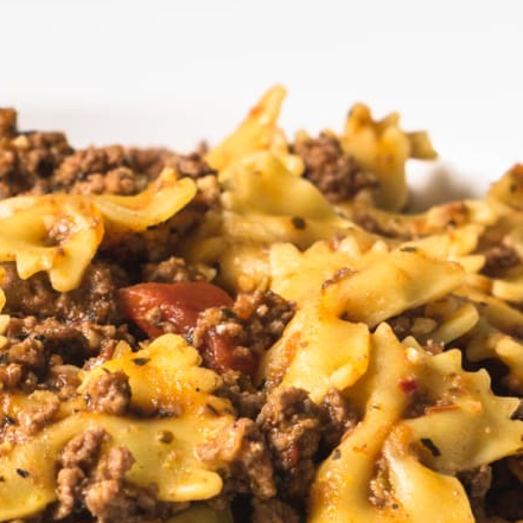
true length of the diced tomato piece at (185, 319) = 2.0 cm
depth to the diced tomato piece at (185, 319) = 43.5 cm
